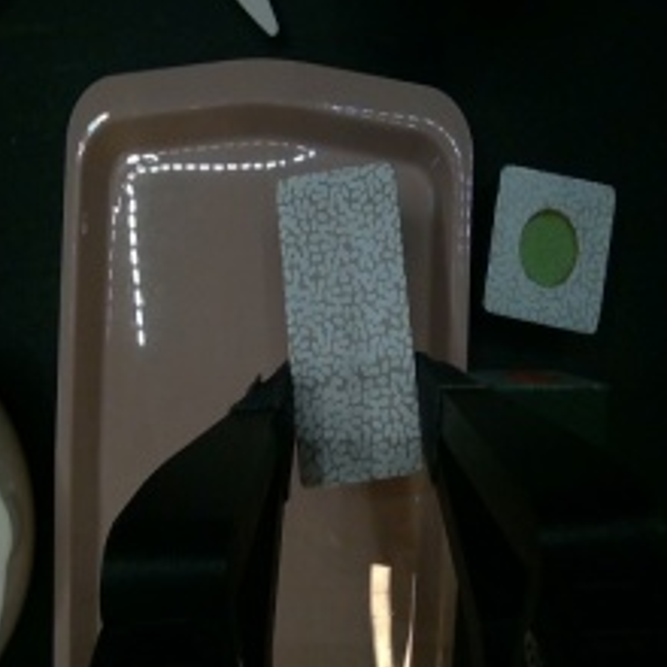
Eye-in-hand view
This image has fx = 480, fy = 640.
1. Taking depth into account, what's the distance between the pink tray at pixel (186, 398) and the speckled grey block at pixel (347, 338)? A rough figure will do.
I'd say 3 inches.
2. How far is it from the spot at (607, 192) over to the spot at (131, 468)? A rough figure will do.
8 inches or so.
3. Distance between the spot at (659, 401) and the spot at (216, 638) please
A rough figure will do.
Best guess: 7 inches.
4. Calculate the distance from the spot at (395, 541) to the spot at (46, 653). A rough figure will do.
Somewhere around 6 inches.
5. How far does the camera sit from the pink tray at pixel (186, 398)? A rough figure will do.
The depth is 7 inches.
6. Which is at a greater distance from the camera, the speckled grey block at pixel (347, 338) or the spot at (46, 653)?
The farther one is the spot at (46, 653).
